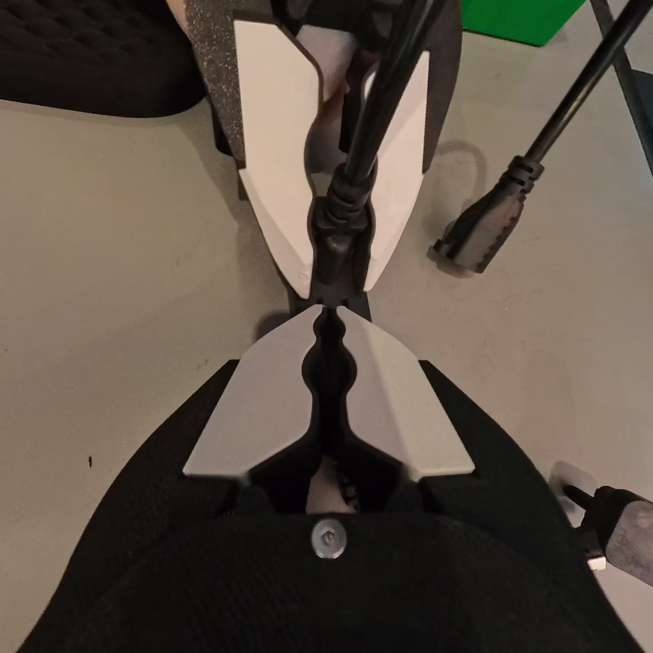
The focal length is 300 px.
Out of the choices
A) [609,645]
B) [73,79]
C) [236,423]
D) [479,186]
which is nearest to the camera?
[609,645]

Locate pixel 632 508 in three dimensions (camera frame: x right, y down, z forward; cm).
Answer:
(13.8, 8.2, 13.2)

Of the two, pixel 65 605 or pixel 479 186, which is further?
pixel 479 186

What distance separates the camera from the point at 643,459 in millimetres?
190

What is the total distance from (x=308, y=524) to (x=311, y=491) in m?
0.108

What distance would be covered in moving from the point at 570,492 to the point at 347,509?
131 millimetres

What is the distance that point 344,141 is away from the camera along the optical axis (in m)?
0.138

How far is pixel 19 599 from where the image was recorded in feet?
0.388

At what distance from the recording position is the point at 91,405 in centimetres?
13.9

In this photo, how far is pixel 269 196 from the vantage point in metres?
0.112

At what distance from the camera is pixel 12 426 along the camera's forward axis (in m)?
0.132

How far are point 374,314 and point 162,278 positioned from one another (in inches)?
4.63

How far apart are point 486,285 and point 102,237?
0.229 m

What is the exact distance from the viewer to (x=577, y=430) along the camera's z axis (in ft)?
0.610

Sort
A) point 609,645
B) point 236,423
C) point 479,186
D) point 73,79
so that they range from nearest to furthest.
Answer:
point 609,645 < point 236,423 < point 73,79 < point 479,186

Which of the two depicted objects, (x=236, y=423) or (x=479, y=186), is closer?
(x=236, y=423)

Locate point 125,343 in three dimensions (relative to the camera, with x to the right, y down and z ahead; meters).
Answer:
(-0.098, 0.008, 0.149)

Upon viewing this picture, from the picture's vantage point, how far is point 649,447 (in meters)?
0.193

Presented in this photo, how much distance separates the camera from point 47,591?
0.395 ft

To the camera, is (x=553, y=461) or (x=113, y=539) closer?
(x=113, y=539)

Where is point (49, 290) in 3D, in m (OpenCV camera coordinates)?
(-0.133, -0.018, 0.148)

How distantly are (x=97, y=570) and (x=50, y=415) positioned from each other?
4.70 inches

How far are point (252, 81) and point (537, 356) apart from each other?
0.213 meters
